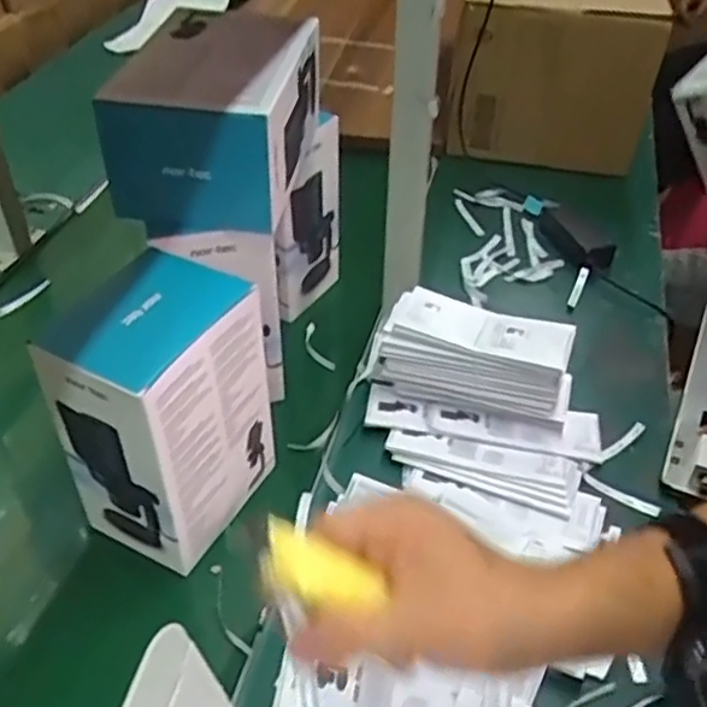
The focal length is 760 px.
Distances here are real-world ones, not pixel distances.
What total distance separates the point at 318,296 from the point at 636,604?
714 millimetres

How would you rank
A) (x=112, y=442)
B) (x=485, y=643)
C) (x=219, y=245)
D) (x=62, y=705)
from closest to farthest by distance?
1. (x=485, y=643)
2. (x=112, y=442)
3. (x=219, y=245)
4. (x=62, y=705)

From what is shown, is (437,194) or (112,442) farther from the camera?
(437,194)

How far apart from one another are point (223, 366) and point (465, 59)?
71.3cm

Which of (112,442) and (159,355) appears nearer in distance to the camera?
(112,442)

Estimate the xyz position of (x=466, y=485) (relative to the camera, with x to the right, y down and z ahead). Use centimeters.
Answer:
(11.2, 13.1, 74.8)

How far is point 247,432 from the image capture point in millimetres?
696

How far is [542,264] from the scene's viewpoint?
1.023 meters

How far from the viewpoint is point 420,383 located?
2.719 feet

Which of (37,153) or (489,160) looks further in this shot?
(37,153)

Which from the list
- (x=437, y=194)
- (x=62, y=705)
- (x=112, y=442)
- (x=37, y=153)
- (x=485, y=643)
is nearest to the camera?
(x=485, y=643)

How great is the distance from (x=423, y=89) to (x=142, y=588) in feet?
2.255

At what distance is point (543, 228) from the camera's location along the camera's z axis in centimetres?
109.3

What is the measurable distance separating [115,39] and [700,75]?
1119mm

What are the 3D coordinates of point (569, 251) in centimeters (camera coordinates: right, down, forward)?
(30.2, -14.3, 106.1)

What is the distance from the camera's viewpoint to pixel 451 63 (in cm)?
112.6

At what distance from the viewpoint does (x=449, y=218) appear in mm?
1142

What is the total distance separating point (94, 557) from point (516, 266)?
2.186 ft

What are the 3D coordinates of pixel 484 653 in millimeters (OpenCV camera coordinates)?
(55, 126, 319)

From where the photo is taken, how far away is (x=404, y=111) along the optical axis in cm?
76.3

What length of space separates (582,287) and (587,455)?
28.6cm

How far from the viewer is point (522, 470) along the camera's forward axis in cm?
76.3

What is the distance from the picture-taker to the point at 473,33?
3.555ft
